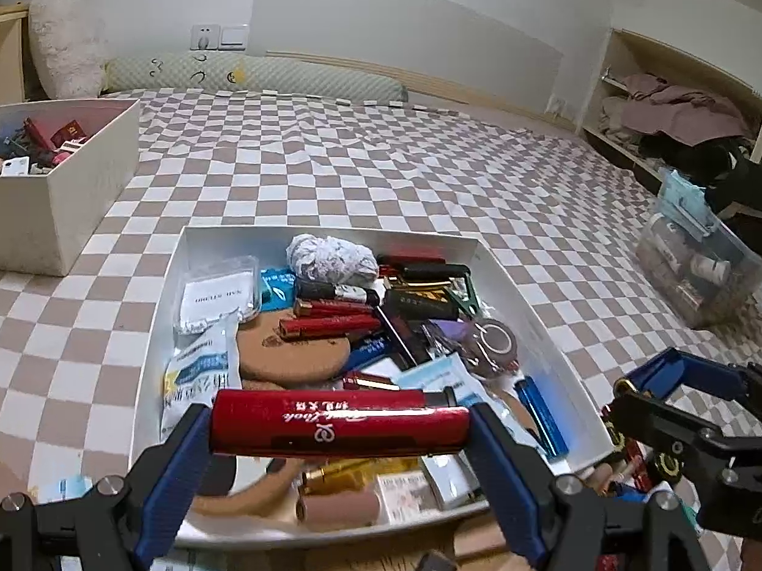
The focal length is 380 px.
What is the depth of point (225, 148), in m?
0.55
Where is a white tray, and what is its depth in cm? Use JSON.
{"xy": [202, 245], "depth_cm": 33.6}
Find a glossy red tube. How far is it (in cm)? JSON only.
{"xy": [249, 421], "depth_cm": 10.8}
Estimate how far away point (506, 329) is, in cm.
30.1
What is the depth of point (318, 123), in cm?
74.5
